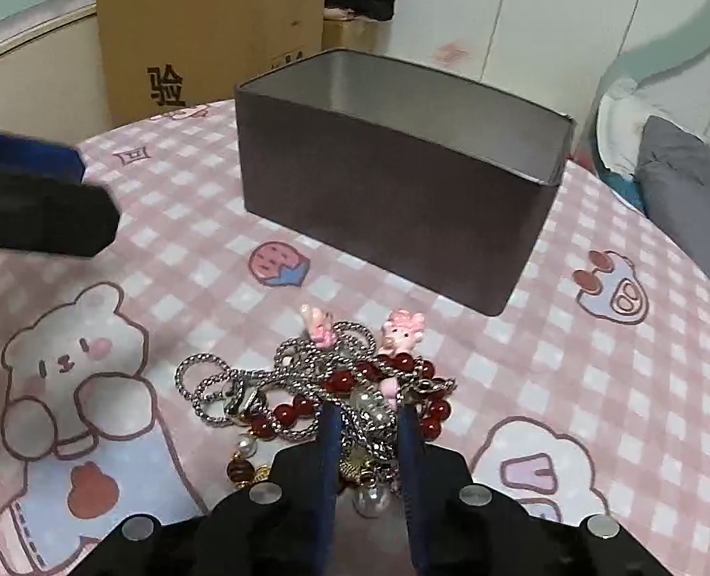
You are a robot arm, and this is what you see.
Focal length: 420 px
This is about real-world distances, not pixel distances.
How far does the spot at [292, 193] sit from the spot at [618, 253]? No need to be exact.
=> 19cm
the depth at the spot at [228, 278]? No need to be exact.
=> 18cm
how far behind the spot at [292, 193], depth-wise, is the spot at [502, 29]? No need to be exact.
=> 87cm
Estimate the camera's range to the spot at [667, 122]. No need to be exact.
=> 85cm
